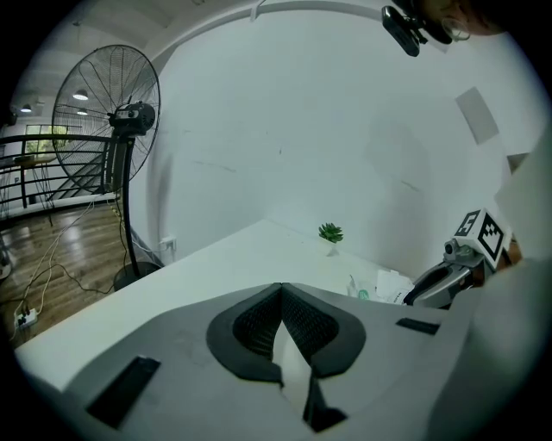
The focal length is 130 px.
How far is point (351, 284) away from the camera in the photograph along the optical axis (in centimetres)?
19.8

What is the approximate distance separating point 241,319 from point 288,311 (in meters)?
0.041

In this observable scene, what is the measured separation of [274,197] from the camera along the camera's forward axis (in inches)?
18.06

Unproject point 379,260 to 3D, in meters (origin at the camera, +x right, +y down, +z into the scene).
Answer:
(0.361, 0.144, 0.391)

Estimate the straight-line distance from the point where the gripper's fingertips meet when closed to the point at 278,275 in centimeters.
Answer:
10.8

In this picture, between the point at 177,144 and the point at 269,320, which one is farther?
the point at 177,144

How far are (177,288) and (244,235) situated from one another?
19.5cm

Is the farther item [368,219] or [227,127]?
[227,127]

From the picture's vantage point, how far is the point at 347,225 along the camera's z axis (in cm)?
40.7

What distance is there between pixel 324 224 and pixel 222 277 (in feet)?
1.168

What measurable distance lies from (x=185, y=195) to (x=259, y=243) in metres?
0.558

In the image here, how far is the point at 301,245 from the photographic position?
1.168 feet

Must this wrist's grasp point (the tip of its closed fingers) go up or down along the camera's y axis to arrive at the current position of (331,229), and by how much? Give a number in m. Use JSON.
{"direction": "up", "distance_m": 0.030}

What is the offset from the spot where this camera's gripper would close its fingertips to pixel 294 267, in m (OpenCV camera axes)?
(0.023, 0.039, 0.138)

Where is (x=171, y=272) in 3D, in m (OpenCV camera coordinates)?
(-0.140, 0.068, 0.135)

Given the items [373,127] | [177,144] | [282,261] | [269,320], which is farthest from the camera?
[177,144]

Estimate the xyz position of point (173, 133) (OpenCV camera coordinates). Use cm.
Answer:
(-61.4, -51.5, 55.1)

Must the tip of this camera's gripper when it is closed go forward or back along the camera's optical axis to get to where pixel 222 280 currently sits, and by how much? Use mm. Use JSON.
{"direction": "forward", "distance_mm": 51}

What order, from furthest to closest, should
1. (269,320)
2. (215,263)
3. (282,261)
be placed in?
(282,261) > (215,263) > (269,320)

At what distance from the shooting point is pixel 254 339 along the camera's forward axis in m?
0.061

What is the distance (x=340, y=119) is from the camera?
34.9 centimetres

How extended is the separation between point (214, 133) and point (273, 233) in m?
0.521

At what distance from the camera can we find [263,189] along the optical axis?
0.465 meters

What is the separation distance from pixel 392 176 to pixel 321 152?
255mm

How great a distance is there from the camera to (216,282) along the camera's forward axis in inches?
6.02

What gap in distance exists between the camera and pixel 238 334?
5.0 cm

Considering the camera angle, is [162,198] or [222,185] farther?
[162,198]
